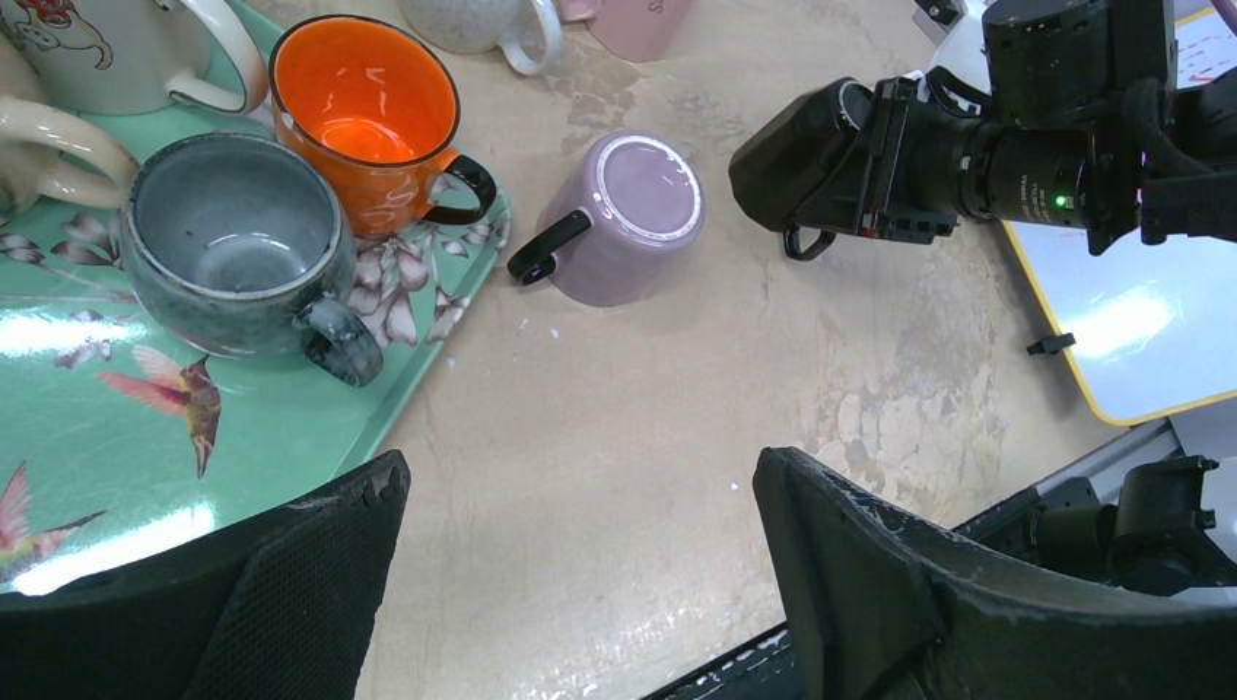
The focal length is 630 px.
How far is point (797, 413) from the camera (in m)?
0.48
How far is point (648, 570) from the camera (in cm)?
39.7
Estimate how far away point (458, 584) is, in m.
0.35
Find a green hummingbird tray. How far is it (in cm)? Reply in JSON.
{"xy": [121, 489], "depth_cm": 29.1}
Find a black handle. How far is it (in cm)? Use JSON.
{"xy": [530, 266], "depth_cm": 37.5}
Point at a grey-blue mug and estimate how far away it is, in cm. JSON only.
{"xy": [238, 248], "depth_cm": 33.4}
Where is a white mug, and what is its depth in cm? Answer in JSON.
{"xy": [117, 51], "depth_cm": 29.6}
